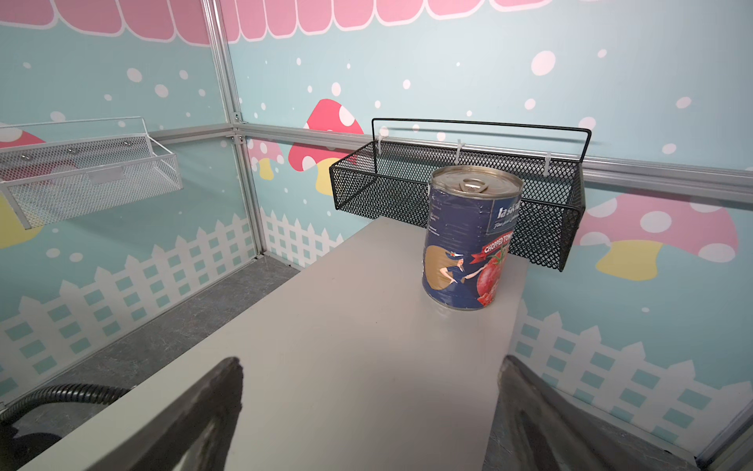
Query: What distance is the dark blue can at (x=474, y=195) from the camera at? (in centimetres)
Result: 19.7
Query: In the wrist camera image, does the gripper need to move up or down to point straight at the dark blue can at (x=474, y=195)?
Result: up
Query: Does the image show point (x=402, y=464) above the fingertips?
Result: no
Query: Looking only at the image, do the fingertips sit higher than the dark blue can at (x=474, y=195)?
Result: no
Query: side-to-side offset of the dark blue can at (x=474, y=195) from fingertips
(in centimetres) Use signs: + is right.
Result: 8.1
